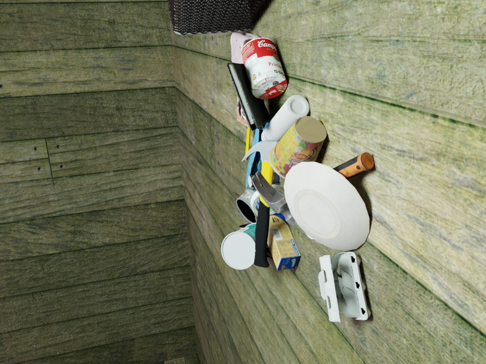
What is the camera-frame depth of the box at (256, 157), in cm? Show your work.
Opposite edges: (258, 128), (248, 189)
Real size across the line of sight ≈ 17.4 cm
Size in the image = √((258 − 248)² + (189 − 128)²) = 62 px
Focal length ≈ 480 px
Distance from the camera = focal length × real size / size in the image = 480 × 17.4 / 62 = 134.7 cm
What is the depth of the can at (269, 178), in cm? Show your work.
Opposite edges: (251, 174), (280, 183)
Real size across the line of sight ≈ 7.9 cm
Size in the image = √((280 − 251)² + (183 − 174)²) = 30 px
Distance from the camera = focal length × real size / size in the image = 480 × 7.9 / 30 = 126.4 cm
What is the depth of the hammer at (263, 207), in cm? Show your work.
Opposite edges: (264, 140), (256, 265)
Real size across the line of sight ≈ 30.5 cm
Size in the image = √((264 − 256)² + (265 − 140)²) = 125 px
Distance from the camera = focal length × real size / size in the image = 480 × 30.5 / 125 = 117.1 cm
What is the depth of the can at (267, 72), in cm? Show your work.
Opposite edges: (254, 38), (272, 98)
Real size across the line of sight ≈ 14.8 cm
Size in the image = √((272 − 254)² + (98 − 38)²) = 63 px
Distance from the camera = focal length × real size / size in the image = 480 × 14.8 / 63 = 112.8 cm
